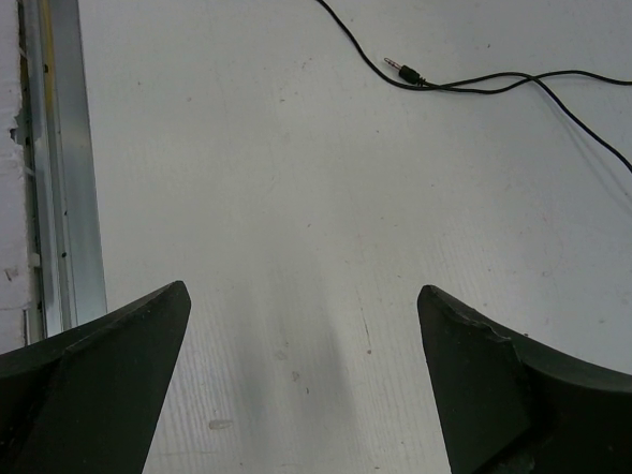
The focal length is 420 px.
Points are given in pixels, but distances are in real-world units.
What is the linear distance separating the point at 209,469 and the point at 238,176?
0.181 metres

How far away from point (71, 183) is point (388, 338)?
0.232m

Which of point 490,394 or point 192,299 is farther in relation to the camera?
point 192,299

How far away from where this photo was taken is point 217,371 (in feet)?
0.822

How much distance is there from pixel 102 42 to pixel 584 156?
1.191 ft

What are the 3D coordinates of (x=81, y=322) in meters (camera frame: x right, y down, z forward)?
(-0.145, 0.053, 0.257)

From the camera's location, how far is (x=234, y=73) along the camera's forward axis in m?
0.308

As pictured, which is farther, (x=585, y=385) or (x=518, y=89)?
(x=518, y=89)

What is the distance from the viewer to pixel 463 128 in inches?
12.07

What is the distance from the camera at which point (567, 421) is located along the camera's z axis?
2.48 inches

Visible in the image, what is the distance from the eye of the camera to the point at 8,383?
0.063m

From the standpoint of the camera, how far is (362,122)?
303 mm

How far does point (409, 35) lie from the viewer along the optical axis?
0.326 meters

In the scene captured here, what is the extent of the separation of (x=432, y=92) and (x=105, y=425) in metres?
0.298

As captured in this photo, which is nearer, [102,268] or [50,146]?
[102,268]

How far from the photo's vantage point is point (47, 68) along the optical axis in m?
0.307

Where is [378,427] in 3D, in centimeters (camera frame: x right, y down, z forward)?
(3.7, 11.4, 24.7)
